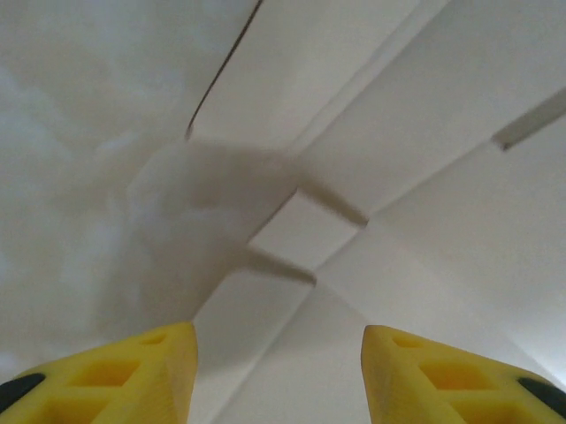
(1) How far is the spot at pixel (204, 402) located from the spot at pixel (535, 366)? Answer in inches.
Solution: 5.6 inches
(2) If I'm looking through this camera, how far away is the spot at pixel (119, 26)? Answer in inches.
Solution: 5.1 inches
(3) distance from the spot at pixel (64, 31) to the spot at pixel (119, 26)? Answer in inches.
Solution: 0.8 inches
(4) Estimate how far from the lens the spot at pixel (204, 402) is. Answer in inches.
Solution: 5.1 inches
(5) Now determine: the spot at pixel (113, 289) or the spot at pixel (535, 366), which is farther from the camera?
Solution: The spot at pixel (535, 366)
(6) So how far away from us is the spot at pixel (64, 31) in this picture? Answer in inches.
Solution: 4.9 inches
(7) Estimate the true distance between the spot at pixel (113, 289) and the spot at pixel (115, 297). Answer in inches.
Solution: 0.1 inches
